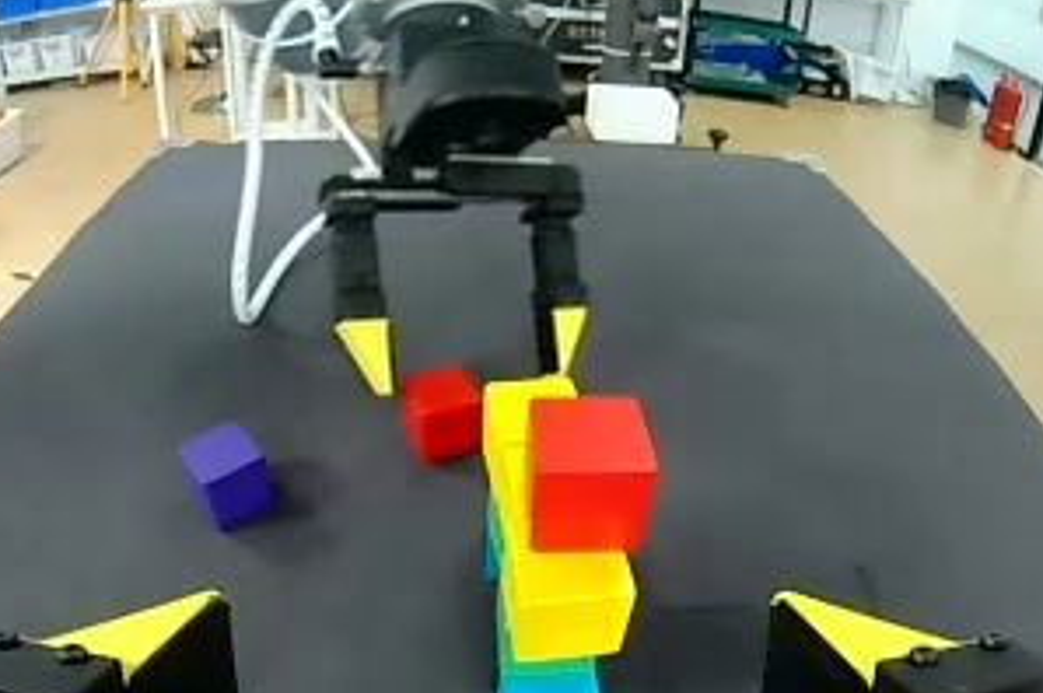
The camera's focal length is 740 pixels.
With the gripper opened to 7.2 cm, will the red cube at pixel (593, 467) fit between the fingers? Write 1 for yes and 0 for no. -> 1
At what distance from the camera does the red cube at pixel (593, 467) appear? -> The image puts the red cube at pixel (593, 467) at a depth of 17.9 cm.
